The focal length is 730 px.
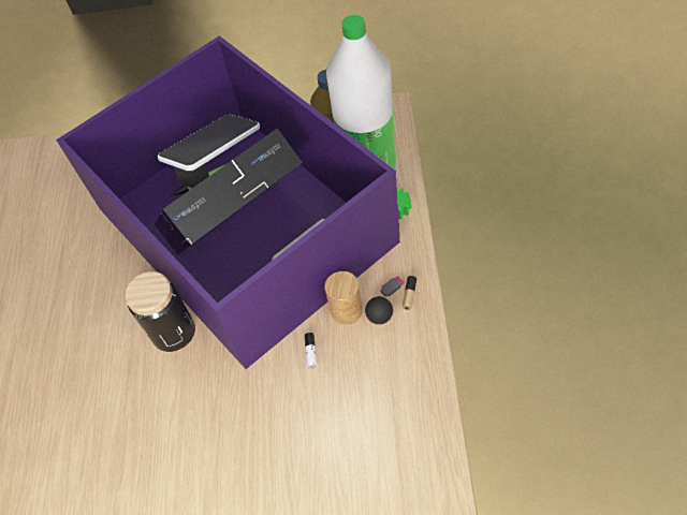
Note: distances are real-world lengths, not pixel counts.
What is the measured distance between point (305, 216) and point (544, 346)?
2.743 ft

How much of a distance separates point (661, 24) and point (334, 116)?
5.524 feet

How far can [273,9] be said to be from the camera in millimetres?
2500

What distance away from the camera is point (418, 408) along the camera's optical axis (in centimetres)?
95.9

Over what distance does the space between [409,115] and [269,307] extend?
0.473 meters

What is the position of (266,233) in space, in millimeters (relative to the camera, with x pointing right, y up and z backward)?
(-120, 38, -1135)

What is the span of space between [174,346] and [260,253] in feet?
0.637

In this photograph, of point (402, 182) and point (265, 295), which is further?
point (402, 182)

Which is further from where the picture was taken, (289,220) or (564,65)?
(564,65)

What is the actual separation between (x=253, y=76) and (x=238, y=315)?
0.409m

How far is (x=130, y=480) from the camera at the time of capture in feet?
3.098

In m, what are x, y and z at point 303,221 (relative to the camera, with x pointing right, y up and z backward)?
(-0.063, 0.056, -1.140)

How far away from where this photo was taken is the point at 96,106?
2322mm

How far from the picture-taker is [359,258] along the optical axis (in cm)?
104.3

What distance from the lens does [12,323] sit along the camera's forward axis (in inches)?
43.07

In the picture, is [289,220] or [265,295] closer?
[265,295]

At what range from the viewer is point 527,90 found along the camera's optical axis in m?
2.176

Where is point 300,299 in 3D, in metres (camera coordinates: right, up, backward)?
(-0.060, -0.058, -0.998)

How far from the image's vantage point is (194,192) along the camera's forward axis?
98.3 centimetres

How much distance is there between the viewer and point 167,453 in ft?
3.147

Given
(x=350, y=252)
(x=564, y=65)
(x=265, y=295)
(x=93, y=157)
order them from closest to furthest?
(x=265, y=295) → (x=350, y=252) → (x=93, y=157) → (x=564, y=65)

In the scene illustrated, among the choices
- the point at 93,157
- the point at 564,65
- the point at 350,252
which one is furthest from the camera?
the point at 564,65

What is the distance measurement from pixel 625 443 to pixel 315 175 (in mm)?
940
